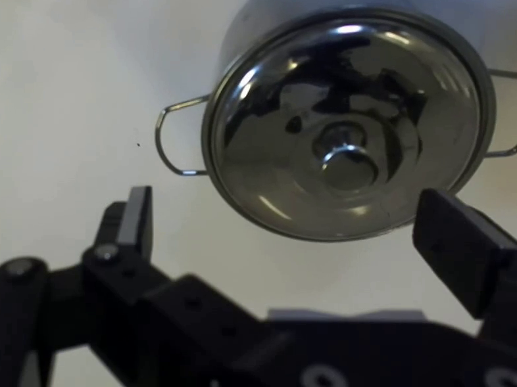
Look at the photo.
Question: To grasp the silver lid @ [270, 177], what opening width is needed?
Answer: Roughly 9.3 centimetres.

